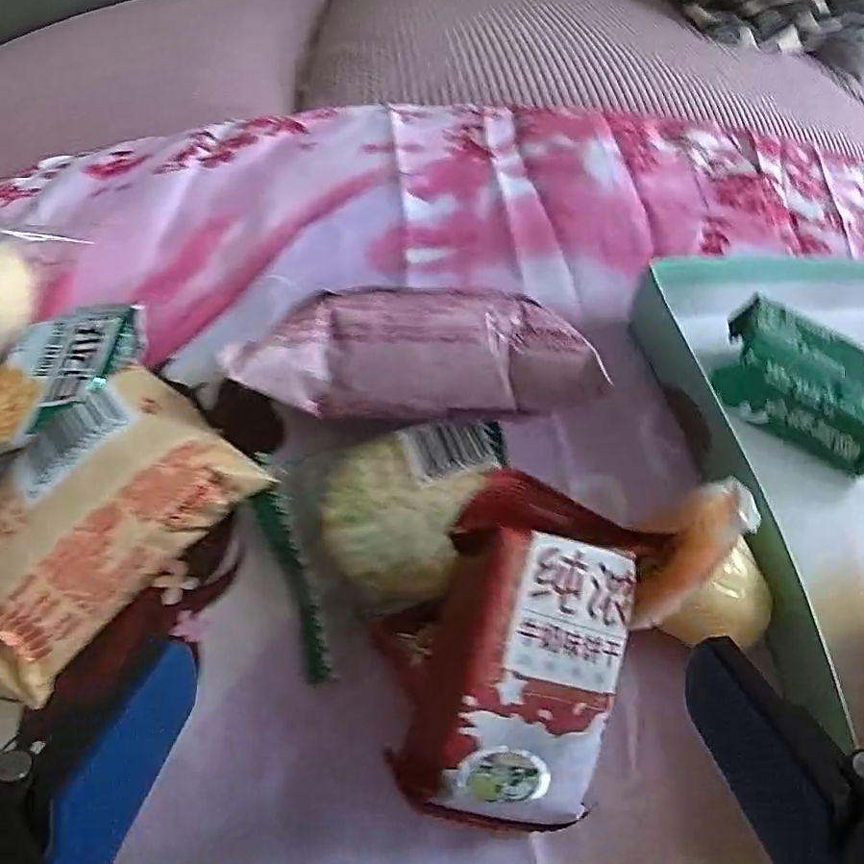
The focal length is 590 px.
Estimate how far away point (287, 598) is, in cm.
16.0
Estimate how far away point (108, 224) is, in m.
0.24
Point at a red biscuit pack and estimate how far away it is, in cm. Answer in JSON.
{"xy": [534, 658], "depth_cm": 12.0}
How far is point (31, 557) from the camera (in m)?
0.13
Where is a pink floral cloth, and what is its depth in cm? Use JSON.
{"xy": [438, 197], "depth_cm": 25.0}
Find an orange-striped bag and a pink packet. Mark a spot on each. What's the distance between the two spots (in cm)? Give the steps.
Orange-striped bag: at (111, 552), depth: about 13.6 cm
Pink packet: at (420, 357), depth: about 15.2 cm
Difference across the image: about 9.5 cm
Depth difference = 15.2 - 13.6 = 1.6 cm
Distance = sqrt(difference across the image^2 + depth difference^2) = sqrt(9.5^2 + 1.6^2) = 9.6 cm
